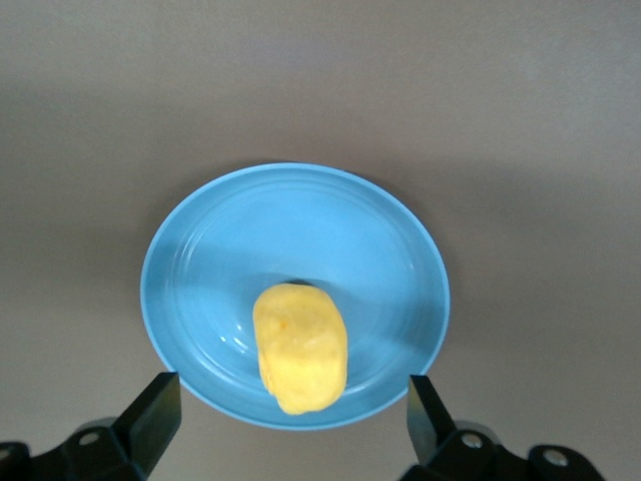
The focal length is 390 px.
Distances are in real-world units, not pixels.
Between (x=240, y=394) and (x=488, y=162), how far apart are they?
233 mm

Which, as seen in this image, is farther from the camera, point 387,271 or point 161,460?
point 161,460

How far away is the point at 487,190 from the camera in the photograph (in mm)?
236

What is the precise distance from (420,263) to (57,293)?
250 millimetres

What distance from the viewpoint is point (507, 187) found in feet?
0.773

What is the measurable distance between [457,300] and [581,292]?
0.275 feet

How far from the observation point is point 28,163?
0.235 metres

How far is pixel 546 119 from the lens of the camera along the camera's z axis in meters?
0.220

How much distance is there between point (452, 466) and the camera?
0.311ft

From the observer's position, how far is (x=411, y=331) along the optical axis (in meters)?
0.263

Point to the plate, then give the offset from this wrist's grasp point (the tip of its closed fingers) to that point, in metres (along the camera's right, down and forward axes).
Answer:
(381, 242), offset (0.047, -0.060, 0.081)

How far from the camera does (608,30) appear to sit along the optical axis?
7.99 inches

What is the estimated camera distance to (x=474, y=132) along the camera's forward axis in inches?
8.81

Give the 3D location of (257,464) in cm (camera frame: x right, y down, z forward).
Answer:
(-5.6, 19.1, 33.1)

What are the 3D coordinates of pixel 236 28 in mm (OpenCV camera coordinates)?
(-46, -114, 206)

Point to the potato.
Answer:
(301, 345)

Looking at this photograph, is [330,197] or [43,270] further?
[43,270]

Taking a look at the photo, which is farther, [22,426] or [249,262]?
[22,426]

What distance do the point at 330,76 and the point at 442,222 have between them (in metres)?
0.111
